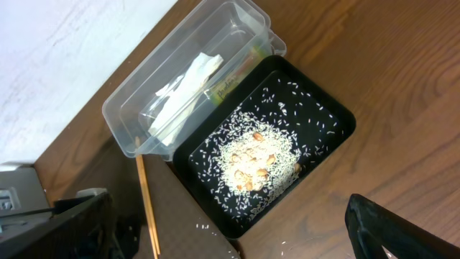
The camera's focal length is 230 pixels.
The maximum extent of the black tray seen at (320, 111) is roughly 29 cm.
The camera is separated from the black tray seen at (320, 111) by 39 cm.
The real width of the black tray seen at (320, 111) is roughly 19 cm.
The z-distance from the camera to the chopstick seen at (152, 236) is 45 cm.
